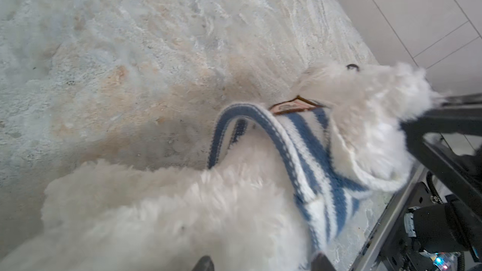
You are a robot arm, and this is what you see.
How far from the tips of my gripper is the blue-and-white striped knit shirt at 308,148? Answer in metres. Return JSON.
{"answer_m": 0.059}

